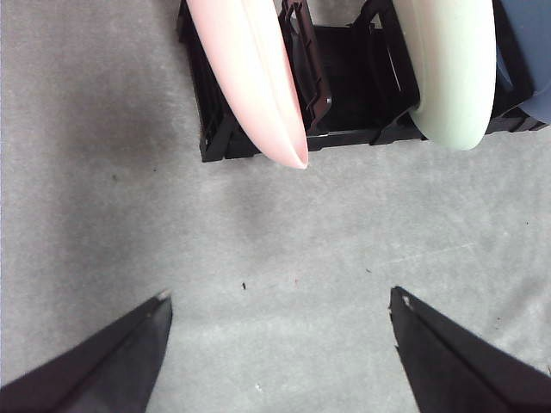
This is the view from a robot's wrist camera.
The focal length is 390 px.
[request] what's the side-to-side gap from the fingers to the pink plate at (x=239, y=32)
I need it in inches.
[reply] 0.8 inches to the left.
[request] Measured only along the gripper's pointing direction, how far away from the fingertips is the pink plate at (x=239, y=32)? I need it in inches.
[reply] 3.4 inches.
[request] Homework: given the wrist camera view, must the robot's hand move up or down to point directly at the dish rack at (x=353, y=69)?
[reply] Up.
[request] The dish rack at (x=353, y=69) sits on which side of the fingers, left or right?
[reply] Right.
